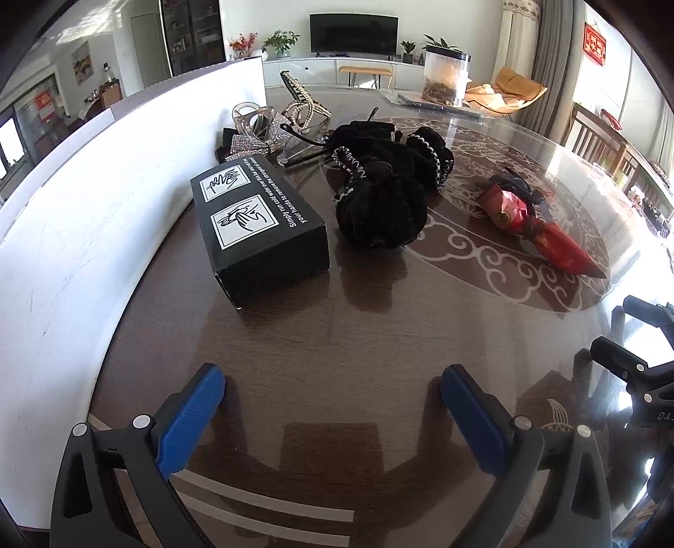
In this picture, how far from the camera is the point at [386, 186] (mm)? Leave out the unit.
124
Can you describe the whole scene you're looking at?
I'm looking across a shiny dark brown table with a decorative pattern, holding a black box, some fuzzy black items with beaded trim, some sparkly items and a red-wrapped object. My open gripper jaws with blue pads are at the bottom of the view. Behind the table is a bright living space with a television on a white cabinet, potted plants, a tan chair and grey curtains.
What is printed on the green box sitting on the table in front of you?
The box is black rather than green, and it has white lettering and two white squares with drawings of hands on it.
